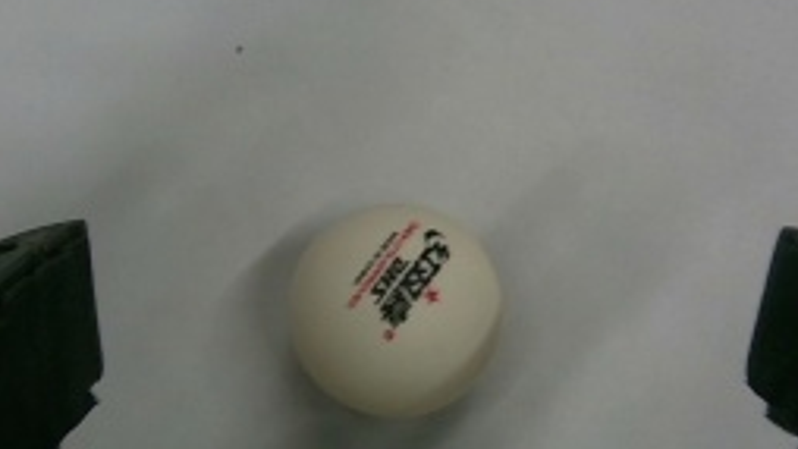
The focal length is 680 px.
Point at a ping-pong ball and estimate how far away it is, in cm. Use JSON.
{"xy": [397, 284], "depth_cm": 11.2}
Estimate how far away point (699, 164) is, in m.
0.164
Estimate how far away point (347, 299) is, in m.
0.114
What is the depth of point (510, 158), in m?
0.160
